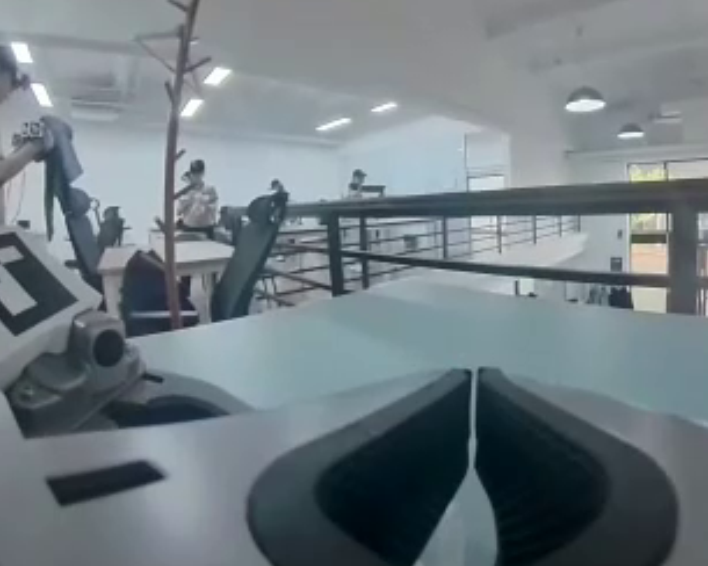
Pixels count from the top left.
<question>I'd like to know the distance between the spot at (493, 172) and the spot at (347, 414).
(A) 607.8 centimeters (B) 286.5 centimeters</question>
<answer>(A)</answer>
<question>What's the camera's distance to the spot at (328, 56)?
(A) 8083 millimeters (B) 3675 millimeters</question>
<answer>(B)</answer>
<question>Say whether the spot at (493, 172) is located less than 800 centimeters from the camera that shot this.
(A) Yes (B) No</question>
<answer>(A)</answer>
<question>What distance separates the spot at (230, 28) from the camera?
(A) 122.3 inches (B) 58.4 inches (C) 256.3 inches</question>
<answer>(A)</answer>
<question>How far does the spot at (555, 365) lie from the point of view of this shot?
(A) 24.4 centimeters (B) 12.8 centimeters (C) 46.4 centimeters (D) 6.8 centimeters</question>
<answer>(C)</answer>
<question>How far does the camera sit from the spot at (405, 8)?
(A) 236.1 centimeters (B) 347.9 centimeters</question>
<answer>(B)</answer>
